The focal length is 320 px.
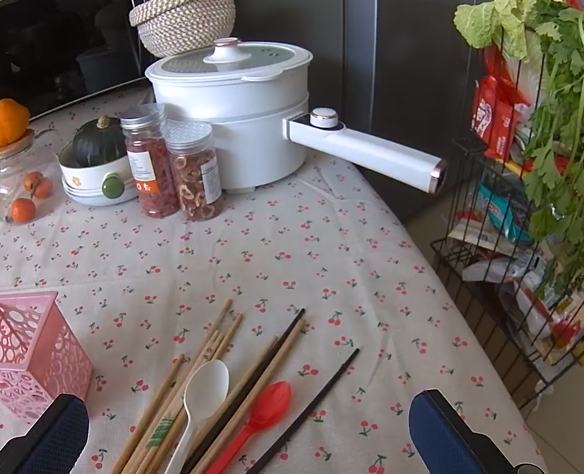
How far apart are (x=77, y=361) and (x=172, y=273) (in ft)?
0.52

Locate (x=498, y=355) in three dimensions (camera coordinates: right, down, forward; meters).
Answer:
(0.319, 0.168, 0.494)

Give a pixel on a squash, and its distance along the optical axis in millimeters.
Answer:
(99, 161), 494 millimeters

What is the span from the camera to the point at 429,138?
2.899 ft

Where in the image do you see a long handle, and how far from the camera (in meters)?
(371, 155), 0.435 meters

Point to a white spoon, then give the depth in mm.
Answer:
(193, 417), 273 mm

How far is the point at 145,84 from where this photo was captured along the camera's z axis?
71.2 centimetres

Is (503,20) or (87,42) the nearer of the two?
(503,20)

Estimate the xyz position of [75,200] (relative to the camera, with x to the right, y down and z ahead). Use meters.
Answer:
(-0.325, -0.063, 0.506)

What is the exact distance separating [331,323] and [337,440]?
12.2 cm

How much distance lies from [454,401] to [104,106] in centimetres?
76.7

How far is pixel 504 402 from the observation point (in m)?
0.28

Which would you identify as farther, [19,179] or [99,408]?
[19,179]

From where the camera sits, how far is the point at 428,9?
2.135 feet

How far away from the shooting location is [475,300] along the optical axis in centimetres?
53.2

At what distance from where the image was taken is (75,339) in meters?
0.28

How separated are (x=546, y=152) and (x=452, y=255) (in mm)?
346

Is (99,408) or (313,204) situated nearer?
(99,408)

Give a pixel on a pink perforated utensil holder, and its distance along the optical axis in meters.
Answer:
[27, 357], 0.204 meters

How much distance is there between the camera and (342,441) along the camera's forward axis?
0.863ft

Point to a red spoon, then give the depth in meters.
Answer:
(245, 437), 0.258 meters

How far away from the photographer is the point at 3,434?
0.24m
